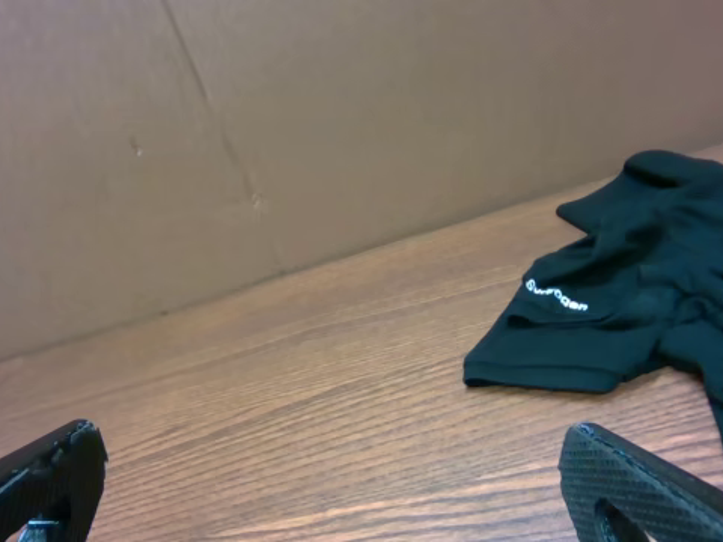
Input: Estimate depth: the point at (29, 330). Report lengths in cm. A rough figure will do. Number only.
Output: 68
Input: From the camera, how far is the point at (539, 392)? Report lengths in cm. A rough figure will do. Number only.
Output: 34
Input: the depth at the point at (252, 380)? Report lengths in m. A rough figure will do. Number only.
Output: 0.46
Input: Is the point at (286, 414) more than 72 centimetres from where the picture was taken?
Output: no
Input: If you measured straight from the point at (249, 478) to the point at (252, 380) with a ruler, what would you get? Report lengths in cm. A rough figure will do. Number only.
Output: 12
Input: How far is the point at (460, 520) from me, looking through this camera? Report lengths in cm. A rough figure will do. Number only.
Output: 28
